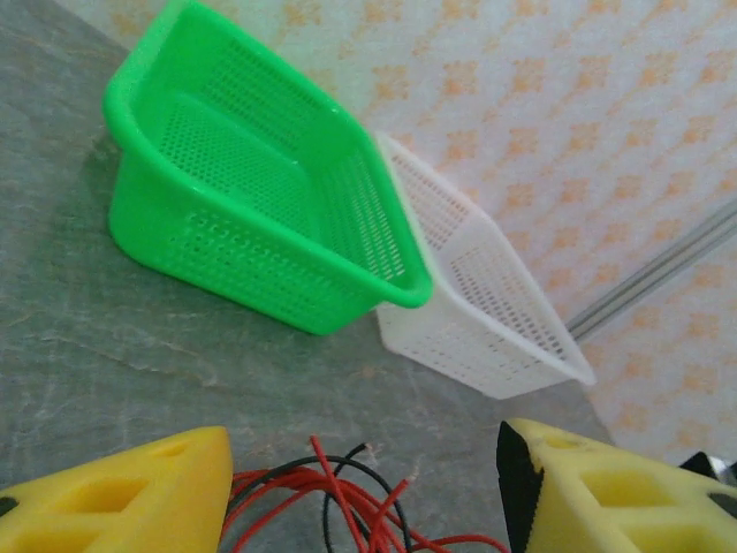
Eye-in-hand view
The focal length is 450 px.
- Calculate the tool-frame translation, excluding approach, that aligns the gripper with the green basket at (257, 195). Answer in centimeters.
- Aligning the claw with the green basket at (257, 195) in gripper coordinates takes 11.8 centimeters to the left and 5.7 centimeters down.
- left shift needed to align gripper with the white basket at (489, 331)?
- no
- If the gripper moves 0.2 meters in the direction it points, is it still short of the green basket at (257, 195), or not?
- yes
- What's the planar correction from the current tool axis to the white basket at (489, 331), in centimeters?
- It's 10.3 centimeters to the right and 13.8 centimeters down.
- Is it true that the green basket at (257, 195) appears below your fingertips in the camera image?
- No.
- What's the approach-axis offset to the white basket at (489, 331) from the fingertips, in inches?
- 10.3 inches forward.
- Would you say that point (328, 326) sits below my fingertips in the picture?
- No.
